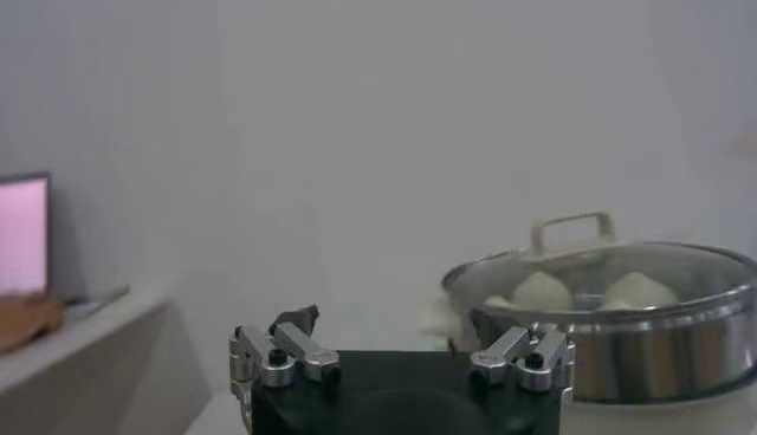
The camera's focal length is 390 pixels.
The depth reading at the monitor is 69.9 cm.
